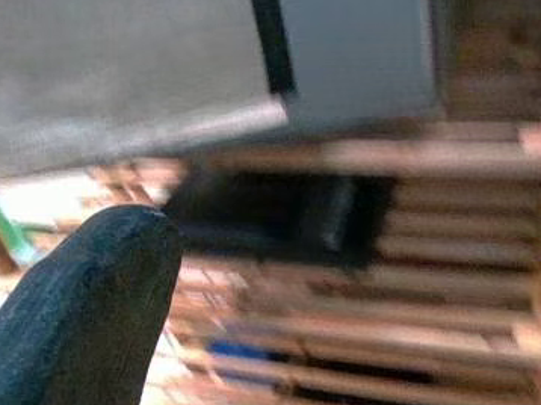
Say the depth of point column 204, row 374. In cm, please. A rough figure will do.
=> 86 centimetres
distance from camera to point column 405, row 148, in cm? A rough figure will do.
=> 38 centimetres
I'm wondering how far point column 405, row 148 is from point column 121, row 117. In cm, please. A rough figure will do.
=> 18 centimetres
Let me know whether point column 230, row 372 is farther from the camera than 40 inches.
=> no
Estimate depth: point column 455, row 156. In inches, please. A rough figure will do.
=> 14 inches
